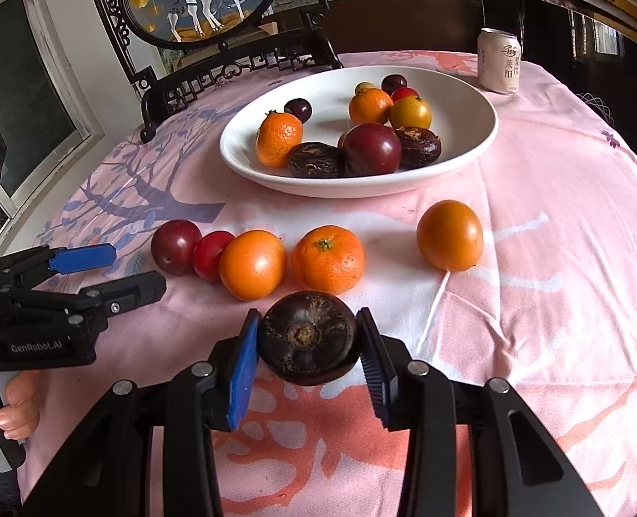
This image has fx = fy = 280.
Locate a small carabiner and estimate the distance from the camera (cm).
no small carabiner visible
The drink can and pixel (415,344): which is further from the camera?
the drink can
Give a pixel on a small red fruit, and its distance along the optical axis in cm.
(211,254), 15.8 cm
Find the distance between the orange persimmon at pixel (450,234) and the camera.
12.6 cm
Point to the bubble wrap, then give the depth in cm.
not found
